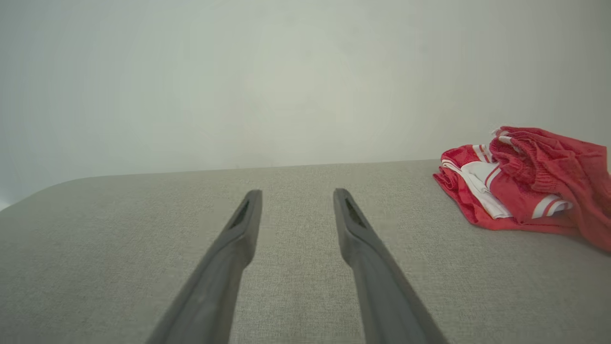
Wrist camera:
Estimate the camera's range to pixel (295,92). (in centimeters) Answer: About 59.2 cm.
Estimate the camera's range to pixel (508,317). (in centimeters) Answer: About 18.5 cm.
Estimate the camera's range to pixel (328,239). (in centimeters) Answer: About 27.5 cm.
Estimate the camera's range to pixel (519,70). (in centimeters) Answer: About 52.4 cm.
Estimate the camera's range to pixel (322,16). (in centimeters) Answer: About 51.5 cm.
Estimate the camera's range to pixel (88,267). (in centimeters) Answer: About 26.8 cm.
